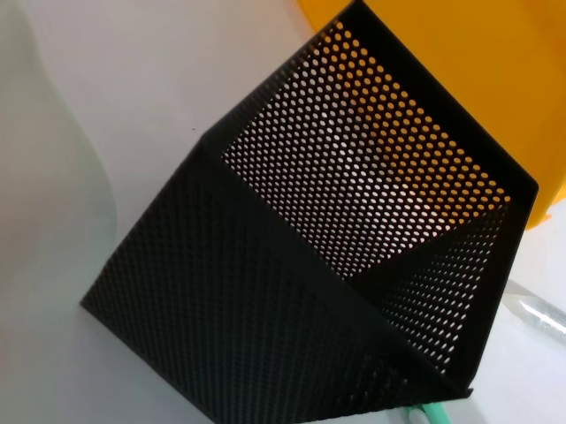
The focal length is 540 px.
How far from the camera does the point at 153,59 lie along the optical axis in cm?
24.0

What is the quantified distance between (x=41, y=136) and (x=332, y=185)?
109 millimetres

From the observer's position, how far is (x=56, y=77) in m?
0.21

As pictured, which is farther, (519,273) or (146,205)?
(519,273)

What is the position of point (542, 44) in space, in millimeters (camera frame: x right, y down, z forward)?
(100, -64, 205)

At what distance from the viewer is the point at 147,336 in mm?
168

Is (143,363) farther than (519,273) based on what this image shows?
No

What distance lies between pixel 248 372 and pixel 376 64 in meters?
0.09

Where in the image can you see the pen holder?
(336, 265)

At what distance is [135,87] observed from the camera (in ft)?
0.75

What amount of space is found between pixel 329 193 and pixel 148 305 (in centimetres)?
7.2

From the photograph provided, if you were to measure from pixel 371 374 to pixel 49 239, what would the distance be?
0.12 m

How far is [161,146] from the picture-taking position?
224mm

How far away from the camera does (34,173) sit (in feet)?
0.64

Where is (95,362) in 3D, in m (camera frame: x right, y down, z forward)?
(-0.060, 0.049, 0.179)

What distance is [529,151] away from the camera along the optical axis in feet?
0.72

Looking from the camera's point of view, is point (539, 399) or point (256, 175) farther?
point (539, 399)

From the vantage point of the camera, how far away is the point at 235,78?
26.0 cm
